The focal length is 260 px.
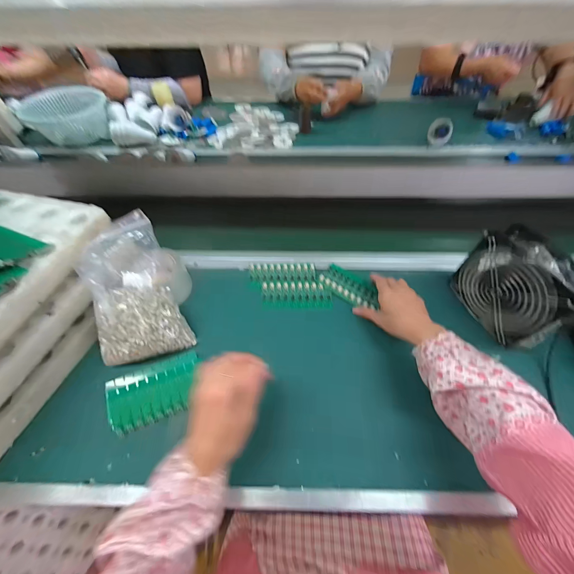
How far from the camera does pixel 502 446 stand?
0.831 ft

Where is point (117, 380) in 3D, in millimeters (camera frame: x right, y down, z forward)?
(-263, 145, 398)

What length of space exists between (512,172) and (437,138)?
244mm

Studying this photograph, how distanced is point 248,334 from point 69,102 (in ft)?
3.22

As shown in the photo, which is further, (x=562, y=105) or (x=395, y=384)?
(x=562, y=105)

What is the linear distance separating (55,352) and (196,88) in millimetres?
1070

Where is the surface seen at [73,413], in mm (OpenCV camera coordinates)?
(-320, 190, 383)

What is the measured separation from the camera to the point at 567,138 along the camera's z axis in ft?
2.85

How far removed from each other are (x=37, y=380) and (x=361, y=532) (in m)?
0.57

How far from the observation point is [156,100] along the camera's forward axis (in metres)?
0.92

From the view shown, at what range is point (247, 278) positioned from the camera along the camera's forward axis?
523 millimetres

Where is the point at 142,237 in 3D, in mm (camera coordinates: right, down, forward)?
(-207, -71, 366)

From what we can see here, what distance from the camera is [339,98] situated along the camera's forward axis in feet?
2.92

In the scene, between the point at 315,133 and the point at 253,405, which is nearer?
the point at 253,405

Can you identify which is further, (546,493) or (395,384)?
(395,384)

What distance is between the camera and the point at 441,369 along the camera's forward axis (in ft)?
1.02

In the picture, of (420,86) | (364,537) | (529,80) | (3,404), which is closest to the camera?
(3,404)

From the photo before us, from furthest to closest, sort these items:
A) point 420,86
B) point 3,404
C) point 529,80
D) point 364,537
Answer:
point 420,86 → point 529,80 → point 364,537 → point 3,404

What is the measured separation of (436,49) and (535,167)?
0.68 metres

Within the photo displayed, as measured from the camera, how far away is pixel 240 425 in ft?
0.92

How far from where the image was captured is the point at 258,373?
0.30m

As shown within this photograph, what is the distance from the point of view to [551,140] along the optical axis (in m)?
0.85

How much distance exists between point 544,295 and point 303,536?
52.8 centimetres
